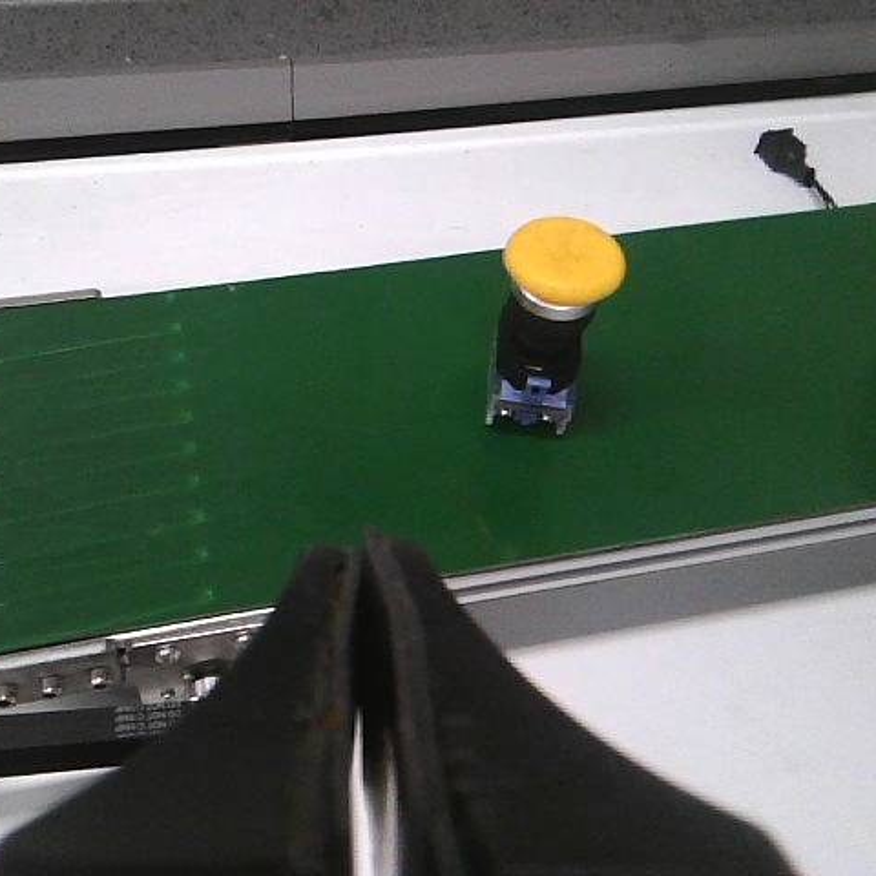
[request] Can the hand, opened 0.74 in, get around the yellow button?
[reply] nope
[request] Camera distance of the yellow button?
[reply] 10.8 in
